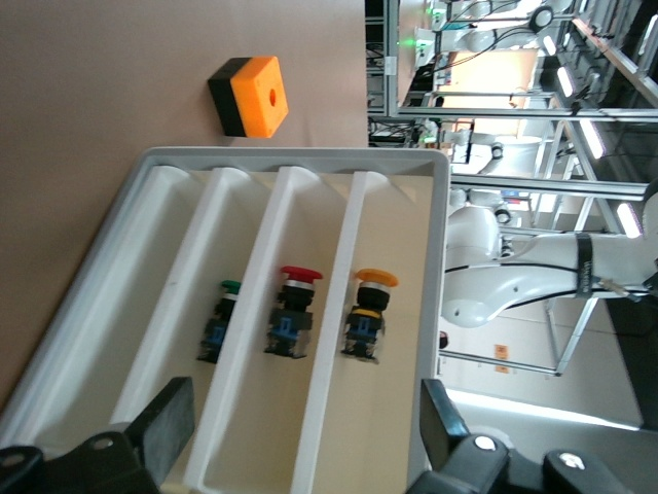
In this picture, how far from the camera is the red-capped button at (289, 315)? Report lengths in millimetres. Roughly 346 mm.
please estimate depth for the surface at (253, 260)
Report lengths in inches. Roughly 12.0 in.
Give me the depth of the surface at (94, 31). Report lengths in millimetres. Roughly 320 mm.
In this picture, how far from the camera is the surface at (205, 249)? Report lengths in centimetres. Roughly 34.4 cm.
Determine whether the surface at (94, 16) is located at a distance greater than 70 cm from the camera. No.
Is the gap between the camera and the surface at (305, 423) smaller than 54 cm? Yes.
